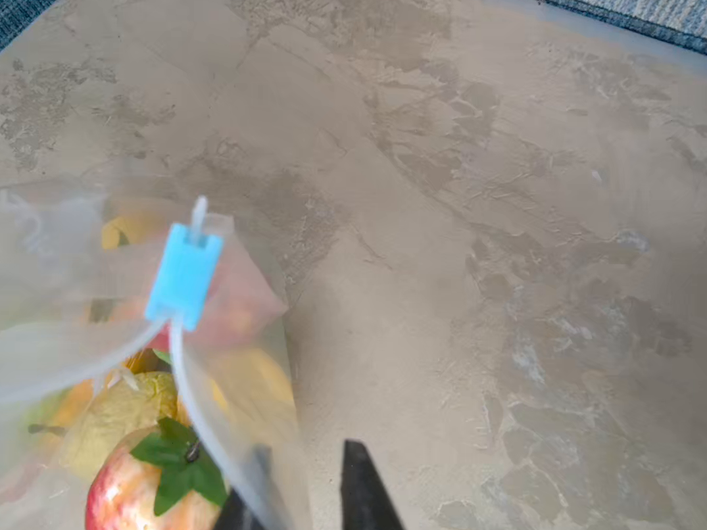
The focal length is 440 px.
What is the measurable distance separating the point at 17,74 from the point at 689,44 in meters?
0.609

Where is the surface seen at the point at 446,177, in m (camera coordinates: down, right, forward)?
(-0.060, 0.065, 0.326)

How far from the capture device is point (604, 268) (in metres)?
0.296

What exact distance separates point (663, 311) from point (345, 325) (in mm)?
188

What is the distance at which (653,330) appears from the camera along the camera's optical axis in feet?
0.926

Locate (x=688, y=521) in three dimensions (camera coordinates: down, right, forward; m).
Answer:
(0.117, 0.164, 0.252)

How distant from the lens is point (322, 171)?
33.7 centimetres

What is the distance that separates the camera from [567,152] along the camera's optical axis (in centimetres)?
32.5

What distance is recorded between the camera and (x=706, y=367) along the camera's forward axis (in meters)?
0.274

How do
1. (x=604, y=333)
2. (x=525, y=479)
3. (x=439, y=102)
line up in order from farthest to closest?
(x=439, y=102)
(x=604, y=333)
(x=525, y=479)

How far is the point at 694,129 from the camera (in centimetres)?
32.3

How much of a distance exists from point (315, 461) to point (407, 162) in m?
0.201

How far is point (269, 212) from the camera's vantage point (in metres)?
0.329

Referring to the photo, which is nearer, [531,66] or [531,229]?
[531,229]

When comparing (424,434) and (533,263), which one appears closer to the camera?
(424,434)

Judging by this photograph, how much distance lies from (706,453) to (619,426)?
4.0 centimetres

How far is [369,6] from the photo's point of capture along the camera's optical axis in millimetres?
390
